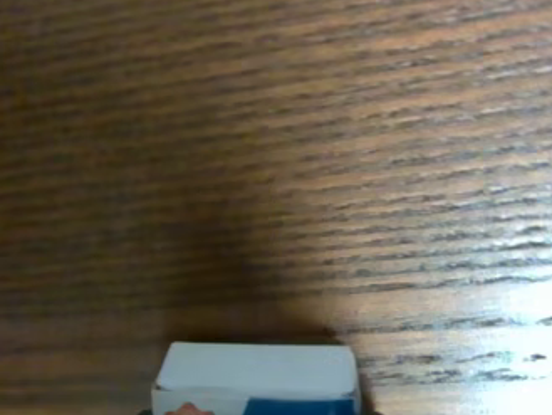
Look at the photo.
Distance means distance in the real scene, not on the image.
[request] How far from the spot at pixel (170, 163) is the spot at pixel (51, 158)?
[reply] I get 0.8 inches.
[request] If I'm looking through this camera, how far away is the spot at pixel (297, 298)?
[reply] That's 3.5 inches.
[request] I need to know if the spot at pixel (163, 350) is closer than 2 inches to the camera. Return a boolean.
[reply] false
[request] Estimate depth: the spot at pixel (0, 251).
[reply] The depth is 3.5 inches.
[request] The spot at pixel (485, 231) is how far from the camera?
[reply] Looks like 3.3 inches.
